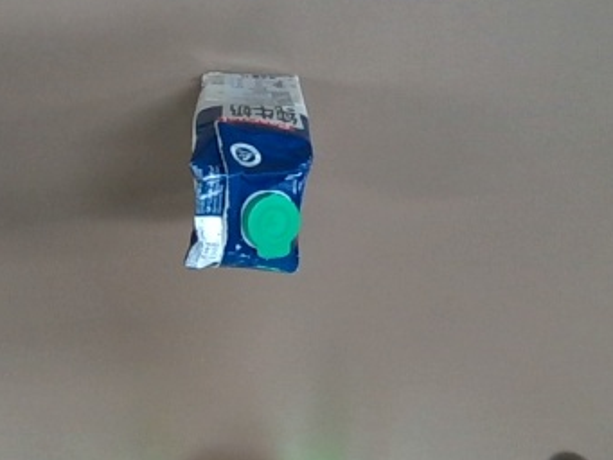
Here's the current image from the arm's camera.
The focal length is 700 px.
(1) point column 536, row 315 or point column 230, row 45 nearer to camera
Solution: point column 230, row 45
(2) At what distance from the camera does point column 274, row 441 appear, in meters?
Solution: 0.703
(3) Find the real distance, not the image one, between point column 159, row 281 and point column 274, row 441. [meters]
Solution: 0.215
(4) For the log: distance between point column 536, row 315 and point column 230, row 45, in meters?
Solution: 0.373
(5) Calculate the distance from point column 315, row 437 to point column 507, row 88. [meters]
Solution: 0.379
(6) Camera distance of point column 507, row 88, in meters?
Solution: 0.573
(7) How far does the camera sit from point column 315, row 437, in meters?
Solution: 0.706
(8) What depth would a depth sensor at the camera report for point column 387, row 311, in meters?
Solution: 0.650
